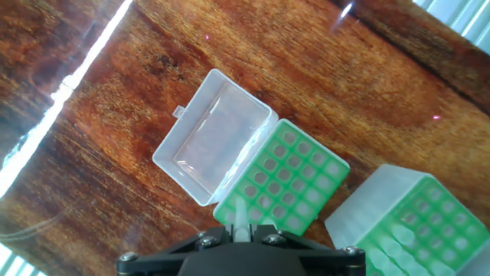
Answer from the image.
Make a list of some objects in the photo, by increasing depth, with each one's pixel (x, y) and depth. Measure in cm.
1. green pipette tip box: [406, 222]; 34.3 cm
2. green pipette tip box: [285, 185]; 34.5 cm

